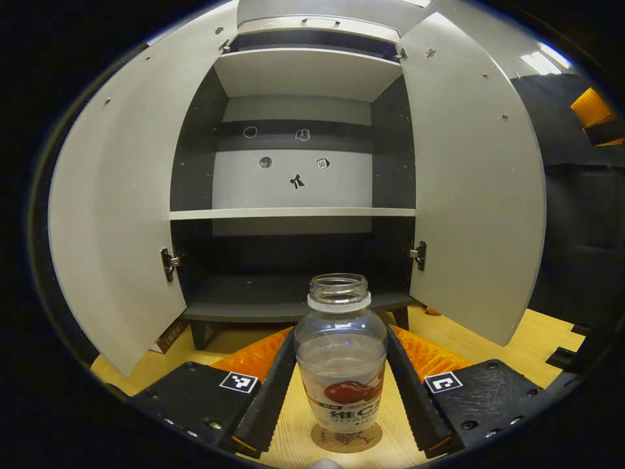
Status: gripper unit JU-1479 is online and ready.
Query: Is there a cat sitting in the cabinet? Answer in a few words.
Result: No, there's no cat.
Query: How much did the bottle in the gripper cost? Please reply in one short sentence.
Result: I can't tell its price from the photo.
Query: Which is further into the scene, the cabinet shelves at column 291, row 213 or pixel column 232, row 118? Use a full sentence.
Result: As for the cabinet shelves at column 291, row 213 and pixel column 232, row 118, the farther away is pixel column 232, row 118.
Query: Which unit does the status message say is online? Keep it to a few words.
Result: Unit JU-1479
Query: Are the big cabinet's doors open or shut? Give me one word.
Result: Open
